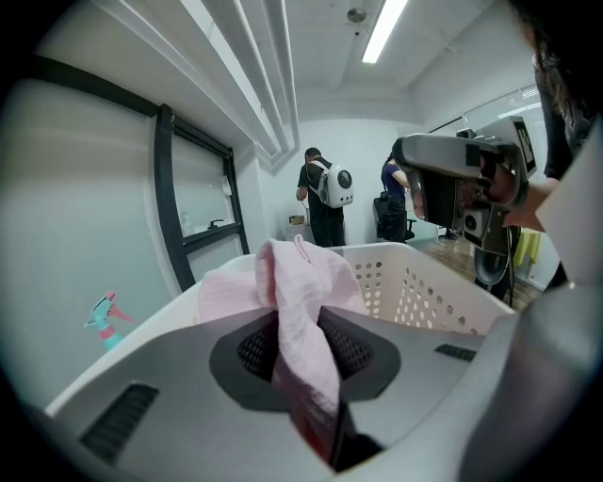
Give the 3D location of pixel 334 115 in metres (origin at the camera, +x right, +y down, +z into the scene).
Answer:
(0.588, -2.236, 2.070)

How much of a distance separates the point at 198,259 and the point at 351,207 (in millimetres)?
2376

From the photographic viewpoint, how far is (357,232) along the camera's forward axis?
8.367 ft

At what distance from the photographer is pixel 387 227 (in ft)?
6.744

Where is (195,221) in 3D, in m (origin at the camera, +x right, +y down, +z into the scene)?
(-0.805, -0.125, 0.930)

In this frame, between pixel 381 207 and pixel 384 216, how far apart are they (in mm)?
184

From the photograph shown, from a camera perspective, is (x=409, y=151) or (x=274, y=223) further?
(x=274, y=223)

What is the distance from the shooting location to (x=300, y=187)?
155.4 cm

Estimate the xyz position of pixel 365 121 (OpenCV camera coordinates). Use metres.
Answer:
(1.173, -2.155, 2.061)

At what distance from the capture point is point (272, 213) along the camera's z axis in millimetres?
2119

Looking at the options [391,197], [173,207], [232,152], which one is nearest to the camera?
[173,207]

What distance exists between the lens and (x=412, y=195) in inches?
5.52

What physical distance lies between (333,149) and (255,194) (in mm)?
1691

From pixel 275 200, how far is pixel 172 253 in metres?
1.912

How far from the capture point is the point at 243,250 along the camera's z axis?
5.323 feet

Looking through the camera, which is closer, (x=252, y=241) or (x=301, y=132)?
(x=252, y=241)

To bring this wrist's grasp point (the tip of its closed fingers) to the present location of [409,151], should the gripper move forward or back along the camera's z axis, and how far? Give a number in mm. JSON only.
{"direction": "back", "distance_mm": 21}

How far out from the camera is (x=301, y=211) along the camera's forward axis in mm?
2497

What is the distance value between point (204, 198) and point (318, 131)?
2.219 meters

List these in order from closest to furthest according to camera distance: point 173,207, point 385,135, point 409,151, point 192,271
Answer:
point 409,151, point 173,207, point 192,271, point 385,135

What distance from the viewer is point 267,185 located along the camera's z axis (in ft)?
6.479

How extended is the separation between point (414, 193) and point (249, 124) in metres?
1.772

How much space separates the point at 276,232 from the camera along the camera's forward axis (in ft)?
6.962

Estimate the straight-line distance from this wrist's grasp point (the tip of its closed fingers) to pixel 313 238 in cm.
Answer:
190.2

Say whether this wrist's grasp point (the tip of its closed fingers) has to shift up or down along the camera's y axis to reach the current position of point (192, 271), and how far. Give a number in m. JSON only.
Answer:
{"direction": "down", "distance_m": 0.186}

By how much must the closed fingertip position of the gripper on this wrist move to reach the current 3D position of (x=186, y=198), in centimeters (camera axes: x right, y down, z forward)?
(-83.2, -33.9, 72.0)

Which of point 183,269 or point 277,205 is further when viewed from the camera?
point 277,205
